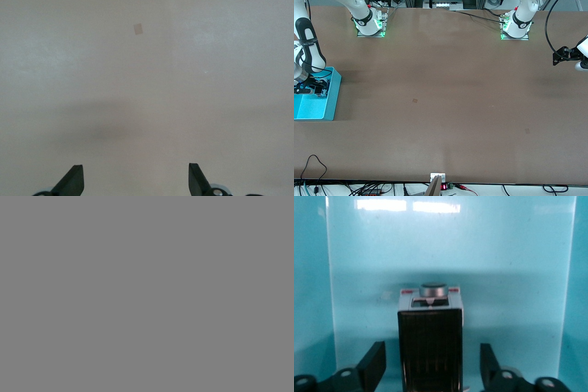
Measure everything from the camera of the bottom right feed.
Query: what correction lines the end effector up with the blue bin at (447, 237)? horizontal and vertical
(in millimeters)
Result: right by 10 and up by 90
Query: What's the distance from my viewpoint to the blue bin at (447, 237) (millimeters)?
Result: 182
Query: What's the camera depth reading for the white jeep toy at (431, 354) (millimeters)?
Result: 143
